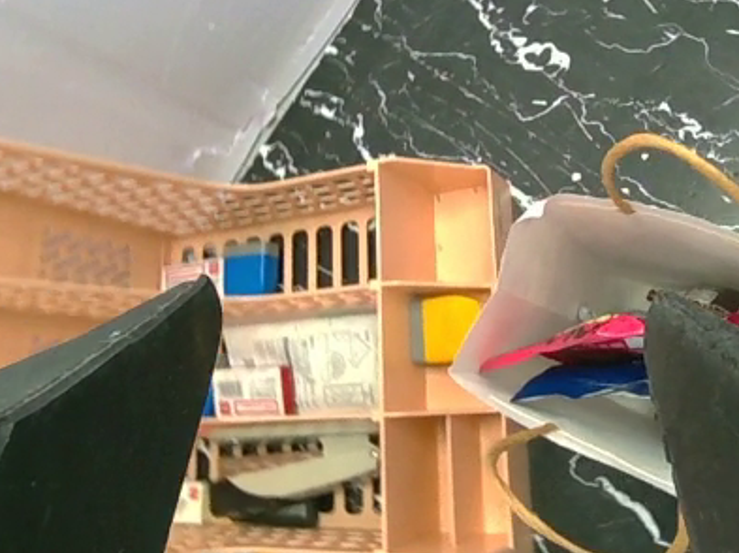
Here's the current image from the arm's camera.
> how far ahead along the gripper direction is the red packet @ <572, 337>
Estimated 7.5 centimetres.
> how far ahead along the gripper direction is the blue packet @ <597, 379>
Estimated 6.4 centimetres.
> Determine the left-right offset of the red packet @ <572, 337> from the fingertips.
Just about 5.8 centimetres right.
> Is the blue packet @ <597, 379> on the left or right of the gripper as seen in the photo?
From what I can see, right.
